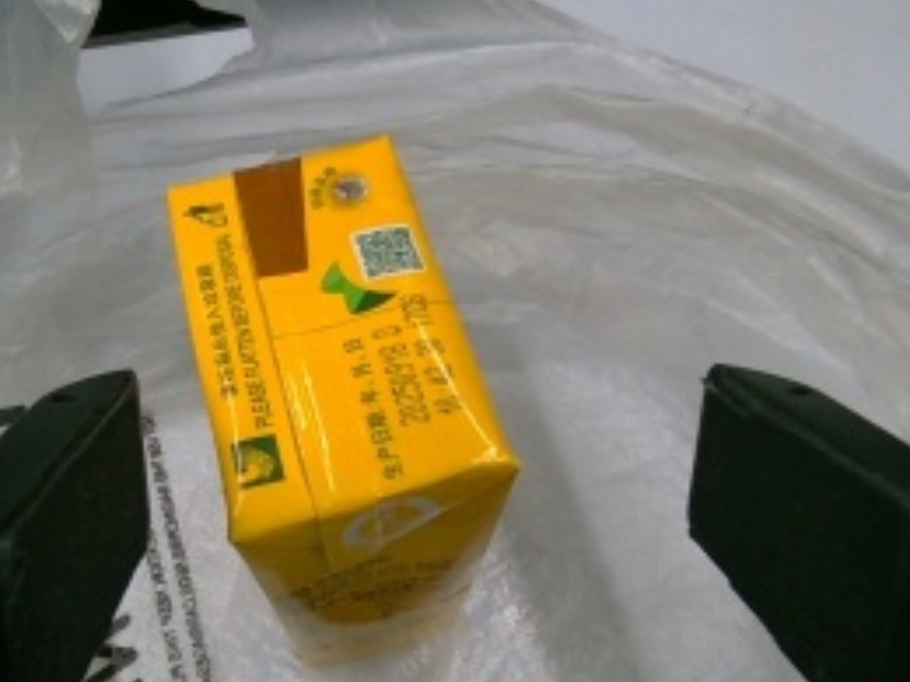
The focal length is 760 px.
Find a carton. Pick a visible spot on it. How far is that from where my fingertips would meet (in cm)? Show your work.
Where the fingertips would meet: at (415, 419), depth ≈ 11.2 cm
Carton: at (344, 375), depth ≈ 10.8 cm
Forward = object depth - fingertip depth = 10.8 - 11.2 = -0.4 cm
Right of the fingertips ≈ -1.0 cm
Down from the fingertips ≈ -0.6 cm
Distance = sqrt(forward^2 + right^2 + down^2) = sqrt((-0.4)^2 + (-1.0)^2 + (-0.6)^2) = 1.2 cm
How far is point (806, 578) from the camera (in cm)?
7.6
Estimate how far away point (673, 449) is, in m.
0.21
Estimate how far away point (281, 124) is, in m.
0.18
